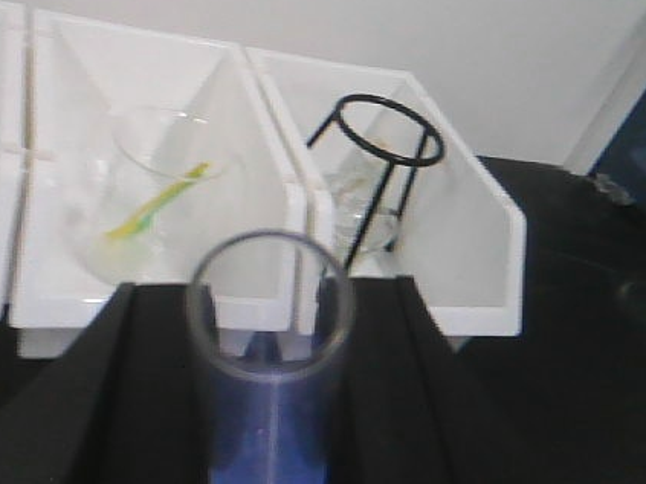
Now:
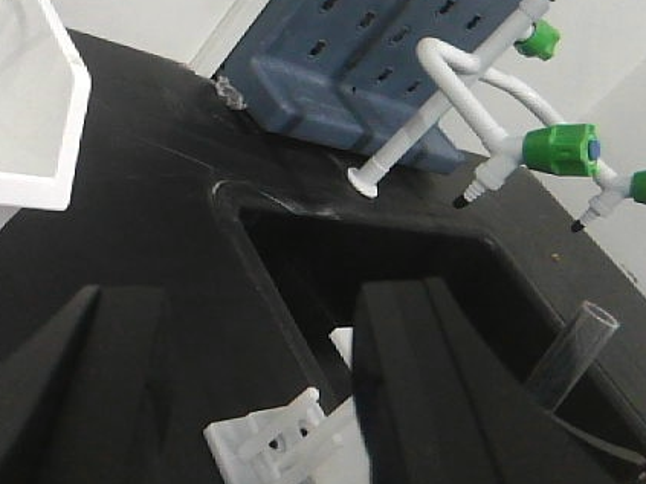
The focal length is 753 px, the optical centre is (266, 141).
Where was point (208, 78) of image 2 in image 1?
[585, 176]
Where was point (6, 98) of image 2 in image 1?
[444, 237]
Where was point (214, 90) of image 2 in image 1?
[594, 188]
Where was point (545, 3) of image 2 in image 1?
out of view
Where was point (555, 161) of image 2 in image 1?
out of view
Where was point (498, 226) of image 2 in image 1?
out of view
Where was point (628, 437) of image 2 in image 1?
out of view
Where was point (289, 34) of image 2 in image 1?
out of view
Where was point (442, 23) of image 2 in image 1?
out of view
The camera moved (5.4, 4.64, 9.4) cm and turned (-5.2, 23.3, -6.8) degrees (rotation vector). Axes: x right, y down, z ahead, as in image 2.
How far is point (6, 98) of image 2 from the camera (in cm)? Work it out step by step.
In image 1: (444, 237)
Lens distortion: small
Corrected for the turn = (444, 237) rotated by (5.2, -23.3, 6.8) degrees = (125, 169)
Parallax in x = 125 - 6 = 119 px
Pixels from centre = 125 - 266 = -141 px
Depth = (focal length * move right - pixels from centre * move ahead) / parallax = (753 * 5.4 - (-141) * 9.4) / 119 = (4066.2 - (-1325.4)) / 119 = 5391.6 / 119 = 45.3 cm
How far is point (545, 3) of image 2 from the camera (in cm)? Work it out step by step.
In image 1: out of view, so can't triangulate
Depth by eye ≈ 74.8 cm
